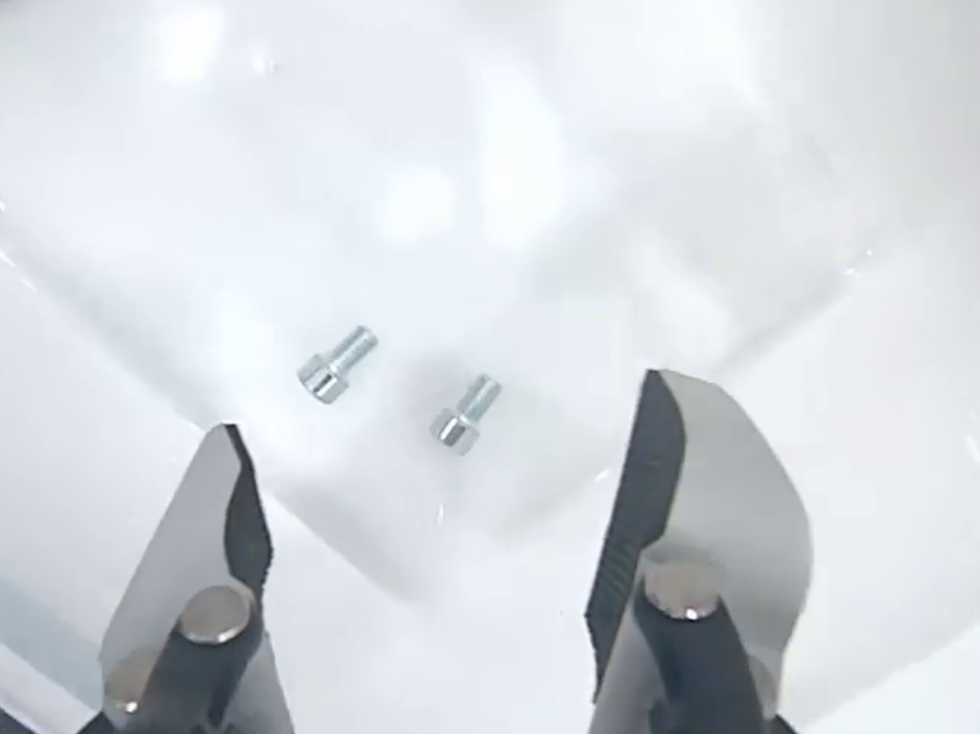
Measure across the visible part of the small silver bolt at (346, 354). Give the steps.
True size ~ 2.6 cm
Opposite edges: (309, 392), (370, 331)
Apparent size = sqrt((370 - 309)**2 + (392 - 331)**2) = 86 px
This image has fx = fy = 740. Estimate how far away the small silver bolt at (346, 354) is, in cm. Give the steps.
Depth = focal length * true size / apparent size = 740 * 2.6 / 86 = 22.4 cm
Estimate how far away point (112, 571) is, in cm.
23.6
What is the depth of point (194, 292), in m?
0.203
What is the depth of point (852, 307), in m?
0.200
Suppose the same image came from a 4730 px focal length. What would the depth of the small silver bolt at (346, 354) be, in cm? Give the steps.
Depth = focal length * true size / apparent size = 4730 * 2.6 / 86 = 143.0 cm
